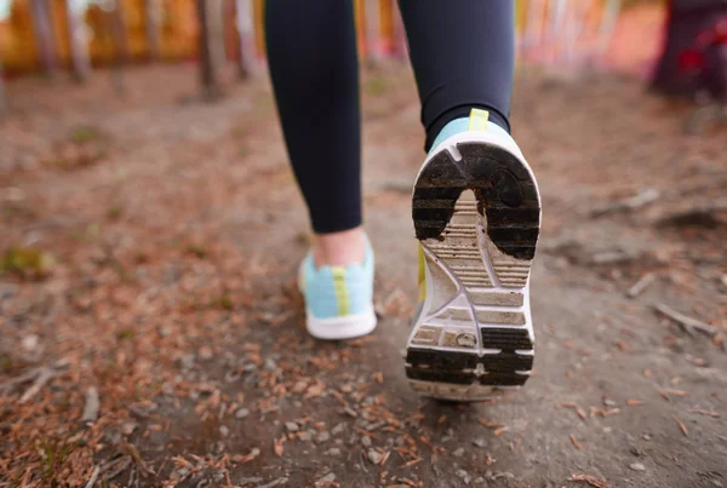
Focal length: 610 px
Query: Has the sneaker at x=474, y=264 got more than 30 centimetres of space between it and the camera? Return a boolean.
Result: True
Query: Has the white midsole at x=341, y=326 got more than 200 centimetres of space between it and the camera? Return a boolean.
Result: False
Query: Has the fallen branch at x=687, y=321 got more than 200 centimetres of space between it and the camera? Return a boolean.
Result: False
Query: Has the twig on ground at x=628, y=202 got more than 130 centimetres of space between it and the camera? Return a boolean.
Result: False
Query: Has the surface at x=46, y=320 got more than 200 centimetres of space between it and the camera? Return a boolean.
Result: False
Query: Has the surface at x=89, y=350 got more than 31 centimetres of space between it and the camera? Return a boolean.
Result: True
